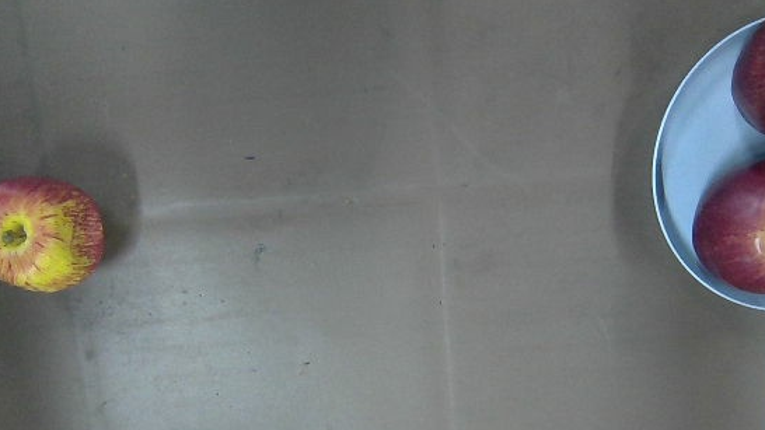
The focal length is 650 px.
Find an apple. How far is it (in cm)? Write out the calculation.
Position in the image: (35, 237)
Edges: (35, 177), (35, 290)
Size in the image = 290 - 177 = 113 px
Physical size ≈ 6.6 cm
Depth = focal length × physical size / size in the image = 650 × 6.6 / 113 = 38.0 cm
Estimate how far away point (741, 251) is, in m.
0.371
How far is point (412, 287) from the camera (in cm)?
43.9
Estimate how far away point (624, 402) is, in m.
0.453
